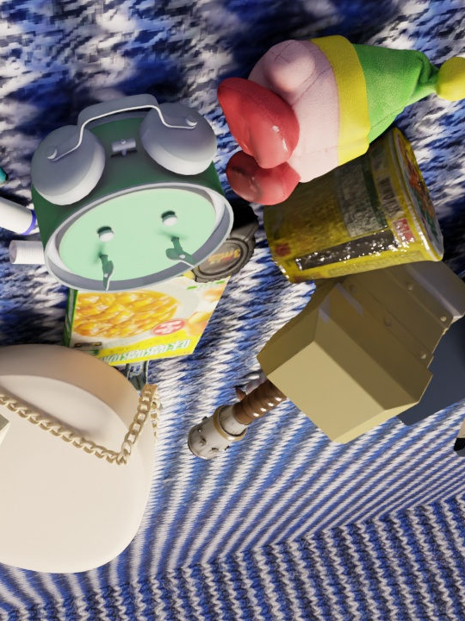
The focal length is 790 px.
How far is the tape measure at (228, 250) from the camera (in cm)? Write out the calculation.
Edges: (245, 200), (201, 282)
Actual size: about 7.2 cm
Apparent size = sqrt((245 - 201)^2 + (282 - 200)^2) = 93 px
Distance = focal length * actual size / apparent size = 790 * 7.2 / 93 = 61.2 cm
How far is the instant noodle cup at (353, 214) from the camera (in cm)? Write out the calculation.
Edges: (269, 247), (429, 193)
Actual size: about 12.4 cm
Apparent size = sqrt((429 - 269)^2 + (247 - 193)^2) = 169 px
Distance = focal length * actual size / apparent size = 790 * 12.4 / 169 = 58.0 cm
